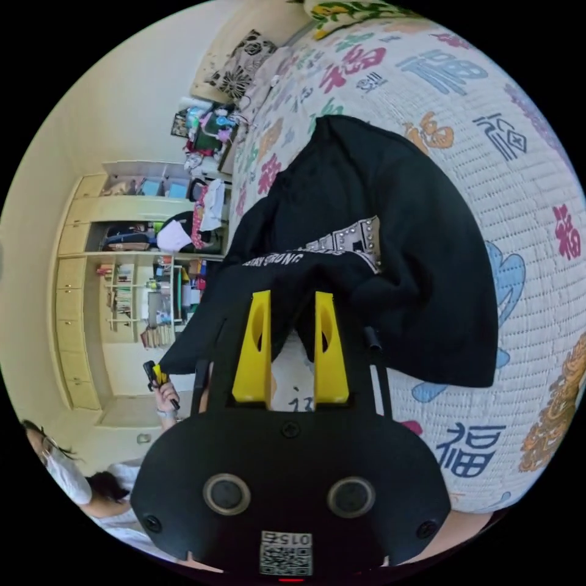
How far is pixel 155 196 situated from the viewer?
1606 millimetres

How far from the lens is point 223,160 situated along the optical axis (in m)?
1.230

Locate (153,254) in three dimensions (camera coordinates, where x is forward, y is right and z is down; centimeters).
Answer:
(167.2, -169.3, -51.4)

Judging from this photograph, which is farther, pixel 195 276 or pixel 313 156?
pixel 195 276

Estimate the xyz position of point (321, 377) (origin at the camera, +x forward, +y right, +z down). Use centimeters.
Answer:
(6.6, 1.2, 3.3)

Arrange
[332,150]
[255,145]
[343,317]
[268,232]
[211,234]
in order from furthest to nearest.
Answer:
1. [211,234]
2. [255,145]
3. [268,232]
4. [332,150]
5. [343,317]

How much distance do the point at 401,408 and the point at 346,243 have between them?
7.84 inches

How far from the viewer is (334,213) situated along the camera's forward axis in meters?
0.209

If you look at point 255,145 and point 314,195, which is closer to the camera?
point 314,195

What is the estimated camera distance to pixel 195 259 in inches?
77.00

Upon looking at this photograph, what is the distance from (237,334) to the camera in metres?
0.084

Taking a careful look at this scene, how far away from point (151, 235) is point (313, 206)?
7.942 ft

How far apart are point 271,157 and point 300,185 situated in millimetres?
244

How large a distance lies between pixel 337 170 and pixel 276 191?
0.187 m

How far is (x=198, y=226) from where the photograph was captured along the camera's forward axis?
4.081 ft

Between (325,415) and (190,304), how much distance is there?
247.2 centimetres

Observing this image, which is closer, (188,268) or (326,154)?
(326,154)

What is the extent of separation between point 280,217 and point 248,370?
1.041 ft

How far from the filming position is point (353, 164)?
17.3 centimetres

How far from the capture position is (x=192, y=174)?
134.5 centimetres

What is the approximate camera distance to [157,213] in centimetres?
163.1

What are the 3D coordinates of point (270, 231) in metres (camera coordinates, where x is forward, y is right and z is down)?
(0.352, -0.044, -0.140)

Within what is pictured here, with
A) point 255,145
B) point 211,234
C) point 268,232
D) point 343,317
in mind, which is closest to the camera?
point 343,317
